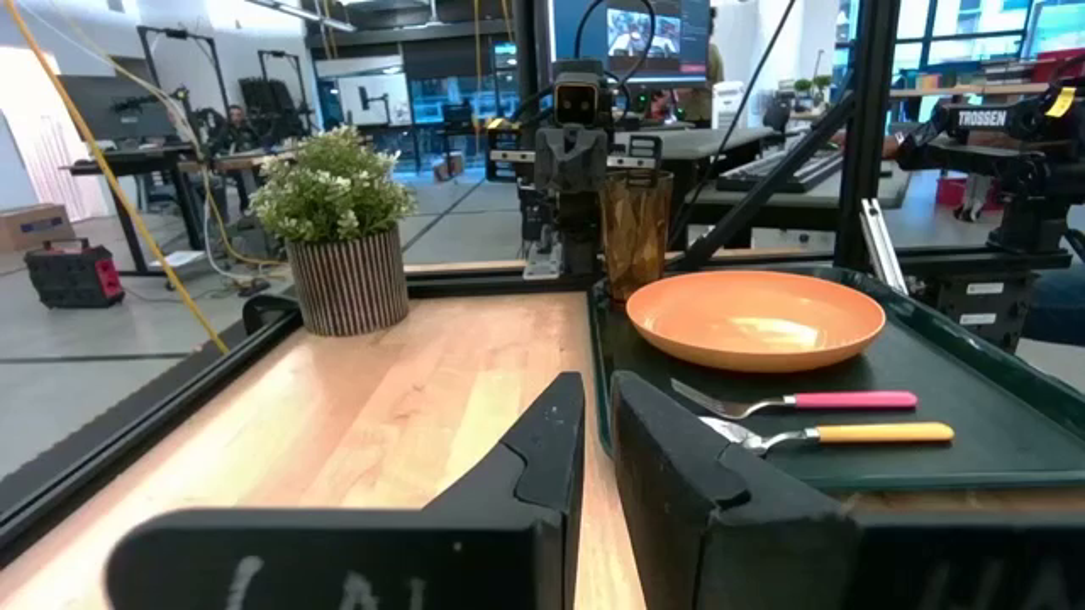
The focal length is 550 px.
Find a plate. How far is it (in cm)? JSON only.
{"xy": [736, 321], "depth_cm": 60.6}
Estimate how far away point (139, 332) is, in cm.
311.7
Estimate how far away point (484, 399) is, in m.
0.49
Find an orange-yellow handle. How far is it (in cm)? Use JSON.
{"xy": [928, 431], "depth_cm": 38.6}
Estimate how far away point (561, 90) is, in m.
0.57
